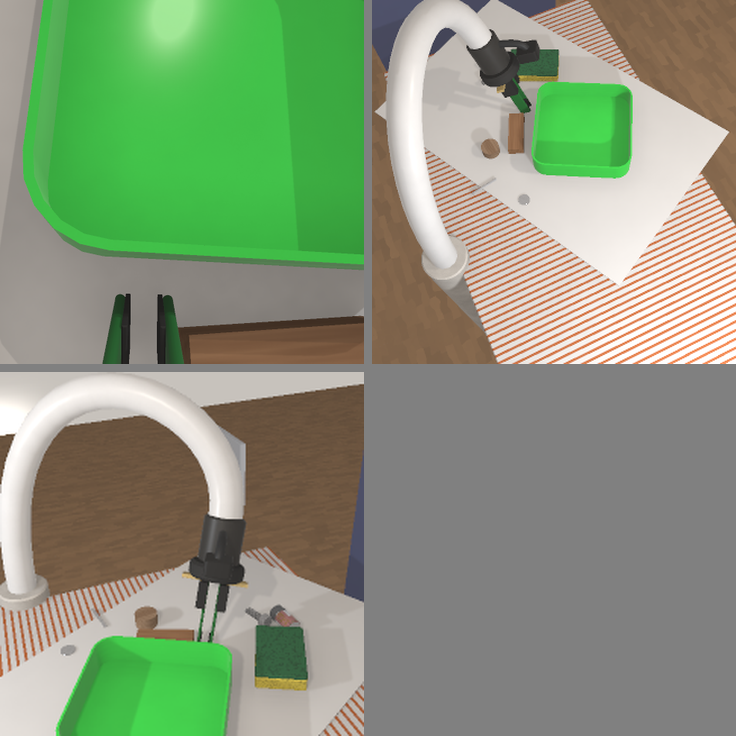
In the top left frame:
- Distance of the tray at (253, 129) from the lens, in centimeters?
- approximately 18.3 centimeters
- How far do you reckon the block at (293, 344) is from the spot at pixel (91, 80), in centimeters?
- approximately 14.7 centimeters
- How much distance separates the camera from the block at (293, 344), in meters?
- approximately 0.144 meters
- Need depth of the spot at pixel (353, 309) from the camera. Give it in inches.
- approximately 6.9 inches
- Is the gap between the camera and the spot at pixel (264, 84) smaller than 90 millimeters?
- no
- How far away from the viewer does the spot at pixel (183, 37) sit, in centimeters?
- approximately 18.6 centimeters
